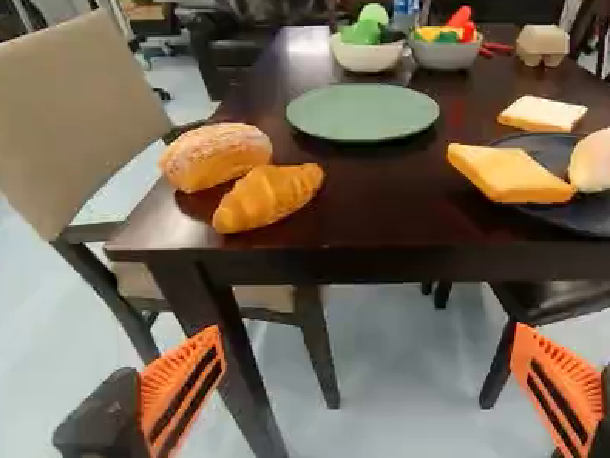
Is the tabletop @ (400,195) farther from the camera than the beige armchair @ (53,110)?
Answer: no
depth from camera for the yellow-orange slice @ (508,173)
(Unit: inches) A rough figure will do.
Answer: 15in
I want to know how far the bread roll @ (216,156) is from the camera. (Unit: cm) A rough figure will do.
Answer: 48cm
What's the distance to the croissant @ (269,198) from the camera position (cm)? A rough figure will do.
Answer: 40cm
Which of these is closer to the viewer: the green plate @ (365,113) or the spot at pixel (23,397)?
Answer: the green plate @ (365,113)
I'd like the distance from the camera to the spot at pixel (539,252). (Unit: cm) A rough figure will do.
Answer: 35cm
